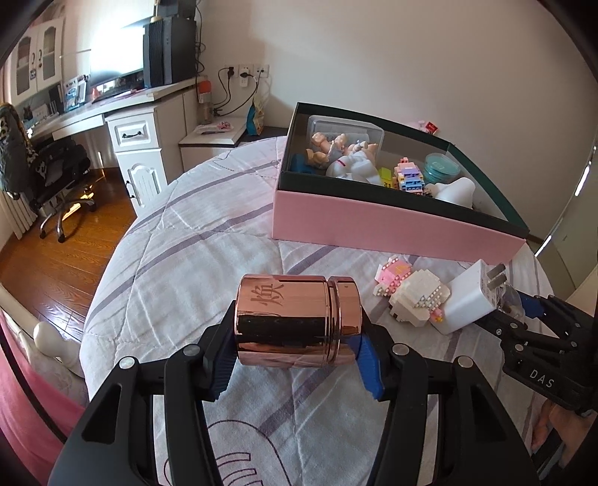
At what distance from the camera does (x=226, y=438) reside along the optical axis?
80mm

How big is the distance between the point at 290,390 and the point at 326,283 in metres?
0.06

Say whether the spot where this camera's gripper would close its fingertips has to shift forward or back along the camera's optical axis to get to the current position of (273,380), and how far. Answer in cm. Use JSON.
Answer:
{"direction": "back", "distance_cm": 2.4}

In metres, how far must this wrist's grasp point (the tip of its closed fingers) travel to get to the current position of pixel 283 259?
0.04

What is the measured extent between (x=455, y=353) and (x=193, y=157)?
118.9 centimetres

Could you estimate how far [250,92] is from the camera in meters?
1.07

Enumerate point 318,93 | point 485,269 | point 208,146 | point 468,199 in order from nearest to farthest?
point 485,269 < point 468,199 < point 208,146 < point 318,93

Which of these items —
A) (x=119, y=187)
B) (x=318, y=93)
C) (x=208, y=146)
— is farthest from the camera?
(x=119, y=187)

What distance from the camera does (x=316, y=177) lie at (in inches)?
5.70

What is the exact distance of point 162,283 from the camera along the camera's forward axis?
13.5cm

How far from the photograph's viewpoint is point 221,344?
0.262 ft

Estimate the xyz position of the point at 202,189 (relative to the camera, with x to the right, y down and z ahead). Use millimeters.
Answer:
(-90, -56, 211)

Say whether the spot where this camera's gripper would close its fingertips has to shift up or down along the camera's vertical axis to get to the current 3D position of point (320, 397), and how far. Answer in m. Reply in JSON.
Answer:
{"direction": "down", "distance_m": 0.045}

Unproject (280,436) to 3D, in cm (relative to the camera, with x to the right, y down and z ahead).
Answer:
(-0.6, 9.4, 8.5)

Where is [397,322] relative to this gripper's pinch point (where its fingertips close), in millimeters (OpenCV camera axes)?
(71, 16, 8)

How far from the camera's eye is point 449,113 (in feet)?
3.38

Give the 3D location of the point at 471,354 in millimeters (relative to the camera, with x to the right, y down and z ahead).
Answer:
(135, 83, 121)

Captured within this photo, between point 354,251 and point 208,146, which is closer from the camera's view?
point 354,251

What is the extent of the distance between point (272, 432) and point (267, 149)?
299mm

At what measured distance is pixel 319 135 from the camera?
0.704ft

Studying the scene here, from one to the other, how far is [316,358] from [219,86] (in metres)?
1.41

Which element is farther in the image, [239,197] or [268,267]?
[239,197]

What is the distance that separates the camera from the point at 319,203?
0.509ft

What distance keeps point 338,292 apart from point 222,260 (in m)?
0.09

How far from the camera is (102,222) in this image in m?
1.12

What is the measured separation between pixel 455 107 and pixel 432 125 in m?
0.23

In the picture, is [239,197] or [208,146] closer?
[239,197]
